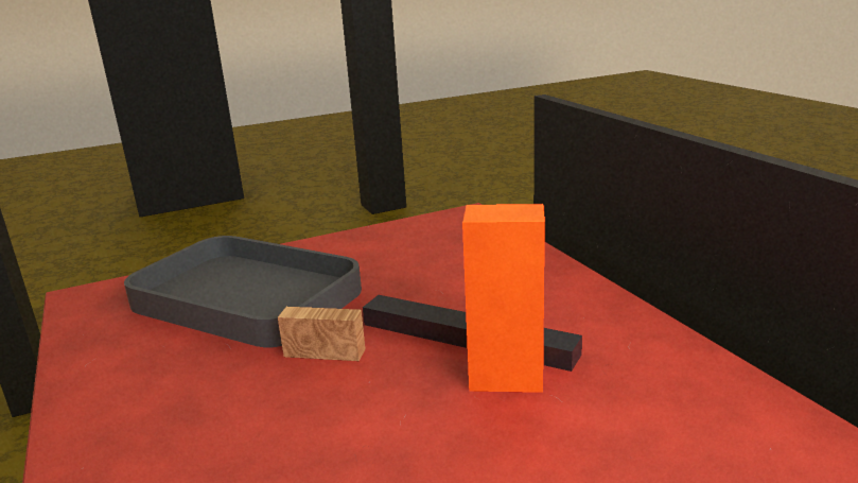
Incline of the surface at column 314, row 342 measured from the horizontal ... 90 degrees
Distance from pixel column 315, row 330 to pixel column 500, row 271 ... 21.3 centimetres
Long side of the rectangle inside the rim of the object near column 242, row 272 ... 24.0 centimetres
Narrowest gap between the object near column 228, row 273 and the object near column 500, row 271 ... 19.3 centimetres
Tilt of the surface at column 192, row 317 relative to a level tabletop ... 90 degrees
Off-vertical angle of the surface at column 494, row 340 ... 0 degrees
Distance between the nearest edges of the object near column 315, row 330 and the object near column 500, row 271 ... 11.4 centimetres
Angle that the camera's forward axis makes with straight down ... 68 degrees
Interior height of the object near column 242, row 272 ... 2.8 centimetres
